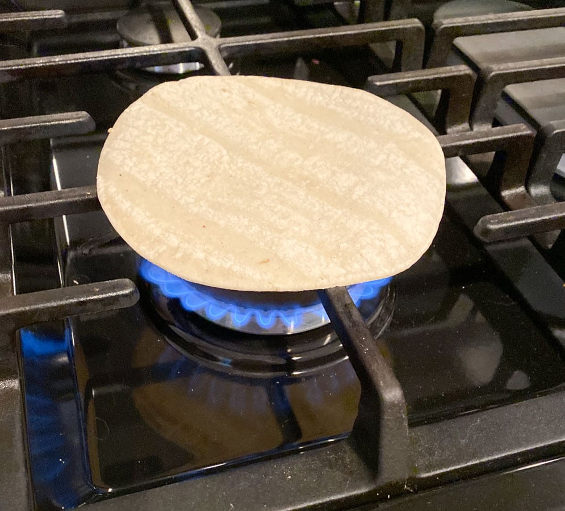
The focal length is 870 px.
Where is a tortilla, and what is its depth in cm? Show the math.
Pixel: (270, 184)
Edge pixels: (100, 170), (443, 195)
Size in pixels = √((443 − 100)² + (195 − 170)²) = 344 px
Real size ≈ 15.5 cm
Depth = focal length × real size / size in pixels = 870 × 15.5 / 344 = 39.2 cm
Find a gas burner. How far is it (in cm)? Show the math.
Pixel: (257, 323)
Edge pixels: (148, 312), (380, 333)
Size in pixels = √((380 − 148)² + (333 − 312)²) = 233 px
Real size ≈ 10.5 cm
Depth = focal length × real size / size in pixels = 870 × 10.5 / 233 = 39.2 cm
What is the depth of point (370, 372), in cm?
32.4
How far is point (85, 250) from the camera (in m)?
0.433
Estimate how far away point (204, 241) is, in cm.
36.9
